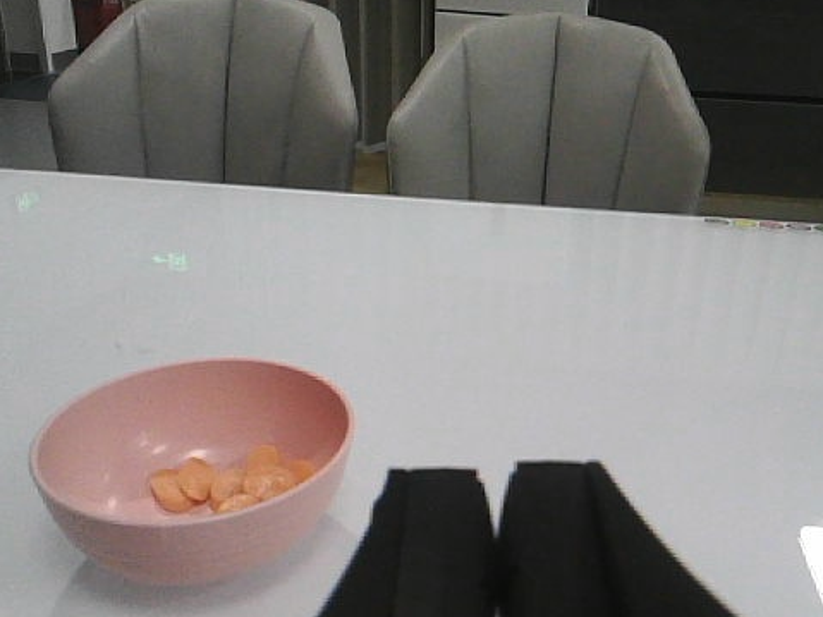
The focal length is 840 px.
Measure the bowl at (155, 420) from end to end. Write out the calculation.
Physical size ≈ 12.8 cm
Opposite edges: (49, 508), (351, 433)
Size in pixels = √((351 - 49)² + (508 - 433)²) = 311 px
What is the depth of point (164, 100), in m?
1.362
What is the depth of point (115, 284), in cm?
67.0
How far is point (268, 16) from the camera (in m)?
1.358
